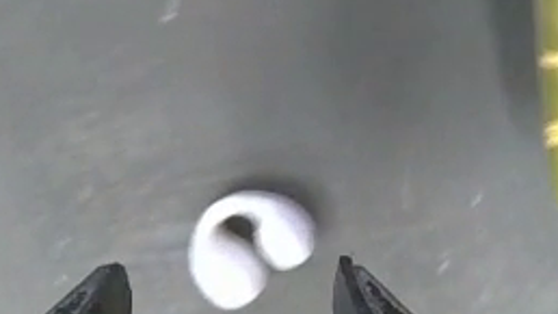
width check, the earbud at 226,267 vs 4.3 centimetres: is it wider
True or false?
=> false
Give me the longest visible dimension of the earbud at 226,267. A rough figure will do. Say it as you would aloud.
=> three centimetres
